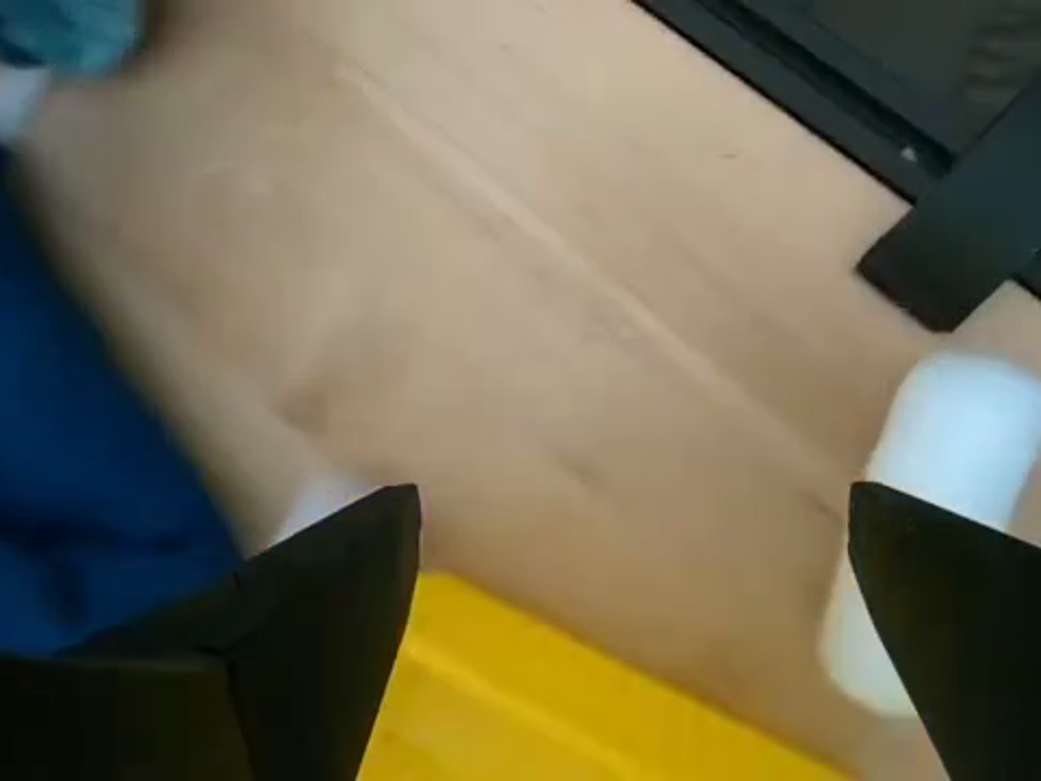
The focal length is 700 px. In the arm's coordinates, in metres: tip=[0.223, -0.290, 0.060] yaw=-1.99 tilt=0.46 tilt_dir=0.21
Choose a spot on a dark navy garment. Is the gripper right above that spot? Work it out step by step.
Dark navy garment: pixel (53, 528)
Going straight down, the gripper lands at: (694, 478)
Gap right in the image ≈ -0.166 m
Gap up in the image ≈ -0.015 m
Image right, in the arm's axes = (cos(yaw), sin(yaw)) = (cos(-1.99), sin(-1.99)) = (-0.407, -0.913)
Image up, in the arm's axes = (-sin(yaw), cos(yaw)) = (0.913, -0.407)
Move = gap right × image right + gap up × image up = -0.166 × (-0.407, -0.913) + (-0.015) × (0.913, -0.407) = (0.054, 0.158) m
Goal = tip + move = (0.223, -0.290) + (0.054, 0.158) = (0.277, -0.132) m
Length of the move = √(0.054² + 0.158²) = 0.167 m
Lined up (within 0.02 m)? 0.167 ≥ 0.02, so no
